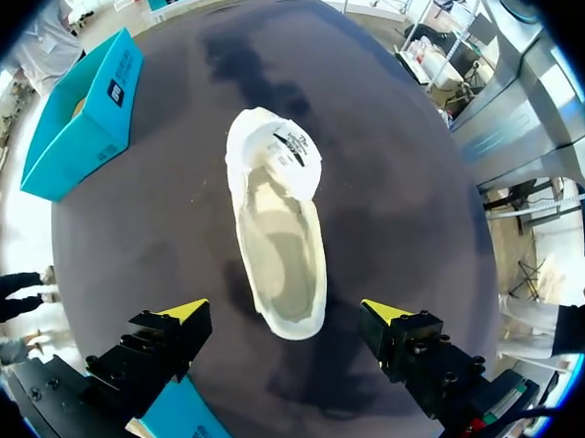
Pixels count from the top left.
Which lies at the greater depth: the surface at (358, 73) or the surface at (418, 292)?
The surface at (358, 73)

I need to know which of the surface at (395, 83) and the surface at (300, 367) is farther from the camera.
The surface at (395, 83)

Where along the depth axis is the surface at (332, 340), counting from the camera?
25 cm

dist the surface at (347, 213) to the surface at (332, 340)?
18 cm

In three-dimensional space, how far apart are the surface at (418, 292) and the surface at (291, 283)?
20 cm

